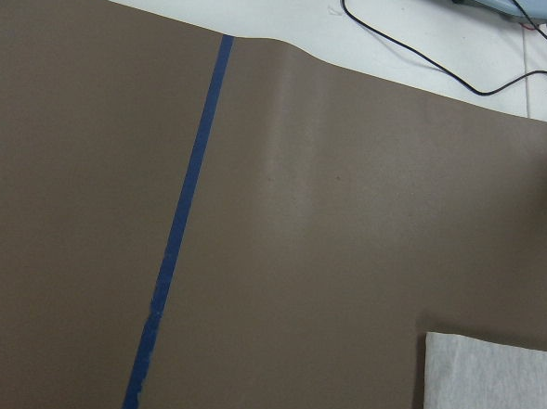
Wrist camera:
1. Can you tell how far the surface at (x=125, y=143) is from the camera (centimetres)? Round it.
approximately 35 cm
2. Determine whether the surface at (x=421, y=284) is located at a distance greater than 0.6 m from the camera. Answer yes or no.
no
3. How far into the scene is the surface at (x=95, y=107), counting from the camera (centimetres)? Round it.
approximately 35 cm
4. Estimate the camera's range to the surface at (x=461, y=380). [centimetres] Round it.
approximately 33 cm
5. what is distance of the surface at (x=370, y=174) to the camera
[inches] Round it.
approximately 15 in
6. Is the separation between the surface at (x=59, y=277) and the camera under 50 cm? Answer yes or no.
yes
